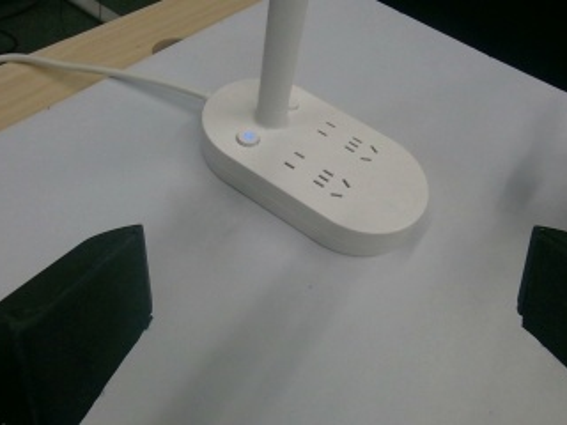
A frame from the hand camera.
Camera-to-spot at pixel (335, 142) range? Report lengths in meters. Answer: About 0.284 m.
Camera-to-wooden strip near (39, 85) range? Report lengths in meters. Answer: About 0.347 m.
Camera-to-spot at pixel (344, 370) range? Report lengths in meters. Answer: About 0.220 m.
Camera-to-spot at pixel (394, 61) range? Report lengths in meters. Answer: About 0.414 m.
Camera-to-spot at pixel (420, 54) range? Report lengths in meters. Answer: About 0.430 m.
